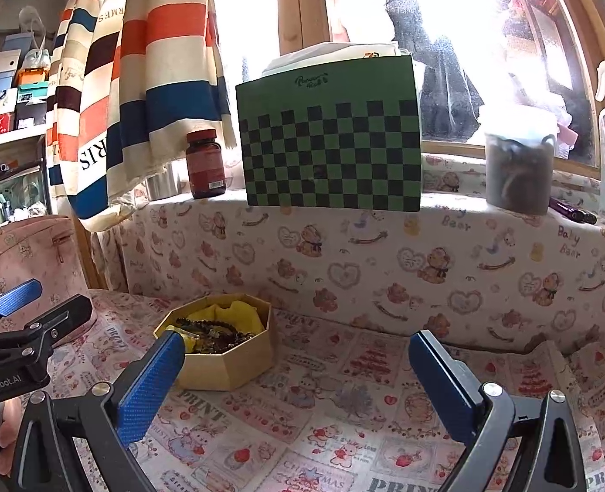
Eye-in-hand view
Query: The green checkered box seen at (332, 133) and the spot at (482, 385): which of them is farther from the lens?
Result: the green checkered box seen at (332, 133)
Query: is the camera less than 0.087 m away from the grey jar seen at (518, 174)
Answer yes or no.
Result: no
Query: how far away is the spot at (161, 366) from the camera in this shot
Result: 0.082 m
Query: The gold octagonal box seen at (228, 367) and the spot at (457, 324): how much farther off is the second one?
Result: 0.044 m
Query: The spot at (343, 197) vs the spot at (320, 206): is the first one farther from the camera? Answer yes or no.
Result: no
